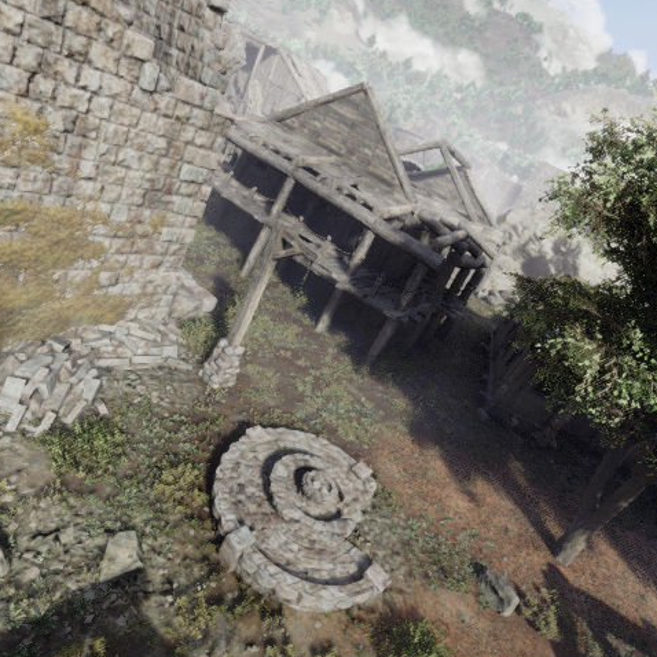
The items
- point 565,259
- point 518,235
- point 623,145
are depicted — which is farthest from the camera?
point 518,235

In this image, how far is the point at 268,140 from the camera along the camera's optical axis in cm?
1813

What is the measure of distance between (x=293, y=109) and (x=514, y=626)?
790 inches

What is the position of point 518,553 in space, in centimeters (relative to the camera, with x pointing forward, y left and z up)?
(1113, -476, -560)

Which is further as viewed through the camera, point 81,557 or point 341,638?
point 341,638

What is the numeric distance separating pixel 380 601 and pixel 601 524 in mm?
6111

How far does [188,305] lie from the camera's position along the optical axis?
45.6ft

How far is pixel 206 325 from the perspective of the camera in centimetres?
1338

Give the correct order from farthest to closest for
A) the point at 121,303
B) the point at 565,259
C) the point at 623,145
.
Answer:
the point at 565,259
the point at 121,303
the point at 623,145

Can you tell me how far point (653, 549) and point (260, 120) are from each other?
21934 mm

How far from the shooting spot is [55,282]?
9.65m

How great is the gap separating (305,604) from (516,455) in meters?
10.2

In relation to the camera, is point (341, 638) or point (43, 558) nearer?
point (43, 558)

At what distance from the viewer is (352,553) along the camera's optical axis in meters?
8.80

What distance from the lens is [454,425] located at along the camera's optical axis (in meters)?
15.3

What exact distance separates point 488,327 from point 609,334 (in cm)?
1769

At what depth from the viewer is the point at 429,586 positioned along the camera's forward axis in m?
9.24

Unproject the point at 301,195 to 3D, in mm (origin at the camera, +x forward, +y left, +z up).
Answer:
(19628, 1198, 5978)

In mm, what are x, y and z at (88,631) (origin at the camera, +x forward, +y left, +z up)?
(6269, 3381, -4266)

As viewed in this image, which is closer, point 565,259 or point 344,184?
point 344,184

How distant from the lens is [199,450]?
9718 mm

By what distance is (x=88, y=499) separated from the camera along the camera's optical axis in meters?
7.84

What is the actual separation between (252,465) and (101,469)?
2924mm
